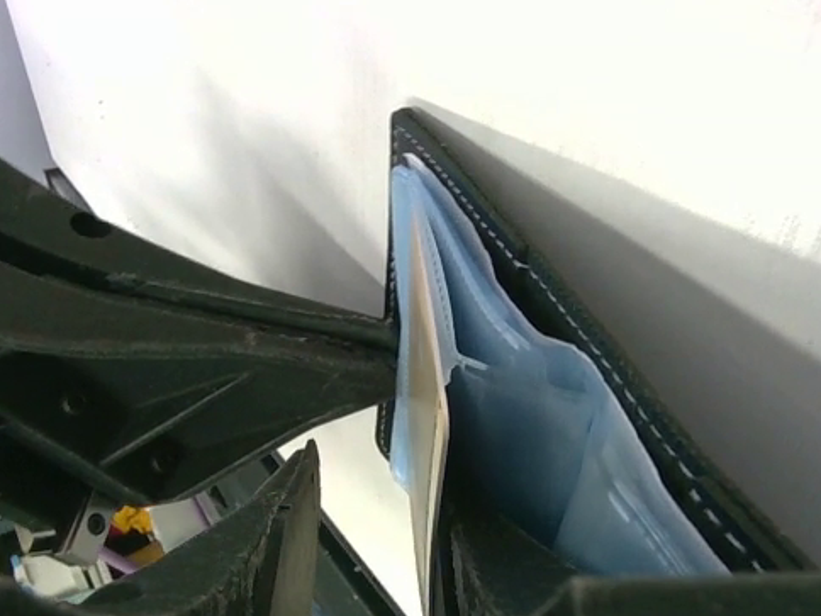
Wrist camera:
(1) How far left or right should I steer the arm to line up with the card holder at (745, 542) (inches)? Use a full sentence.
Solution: The off-center distance of the card holder from the gripper centerline is 2.0 inches right.
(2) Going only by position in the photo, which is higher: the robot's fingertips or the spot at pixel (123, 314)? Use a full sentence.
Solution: The spot at pixel (123, 314) is higher in the photo.
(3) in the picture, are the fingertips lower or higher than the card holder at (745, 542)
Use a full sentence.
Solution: In the picture, the fingertips appear higher than the card holder at (745, 542).
